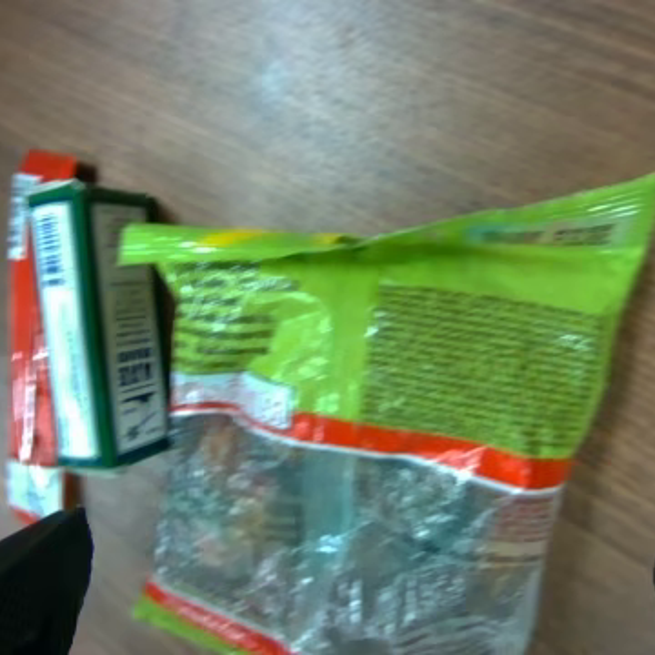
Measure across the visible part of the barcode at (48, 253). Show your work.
Actual span ≈ 2.1 cm
Edges: (44, 218), (53, 284)
Span in pixels = √((53 - 44)² + (284 - 218)²) = 67 px
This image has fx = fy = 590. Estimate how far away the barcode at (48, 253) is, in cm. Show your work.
Distance = focal length × actual span / span in pixels = 590 × 2.1 / 67 = 18.5 cm
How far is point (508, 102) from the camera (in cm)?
16.9
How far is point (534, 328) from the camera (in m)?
0.15
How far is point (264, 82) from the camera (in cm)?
19.4
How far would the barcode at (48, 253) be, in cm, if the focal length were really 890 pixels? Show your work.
Distance = focal length × actual span / span in pixels = 890 × 2.1 / 67 = 27.9 cm
